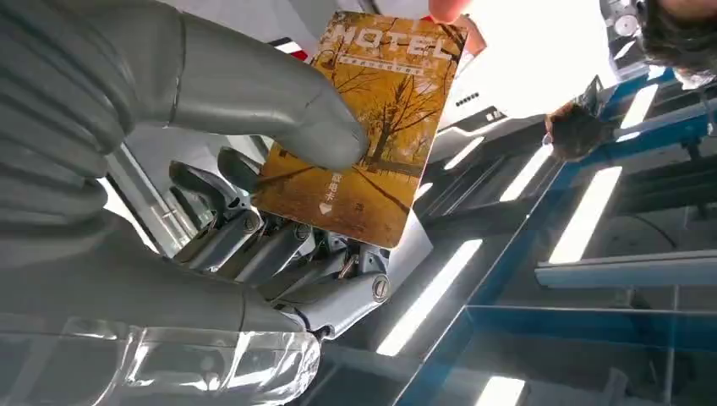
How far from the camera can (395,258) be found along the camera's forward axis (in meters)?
3.24

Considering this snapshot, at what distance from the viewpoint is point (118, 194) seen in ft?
8.22

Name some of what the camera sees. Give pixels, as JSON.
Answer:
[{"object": "card", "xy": [369, 125]}]
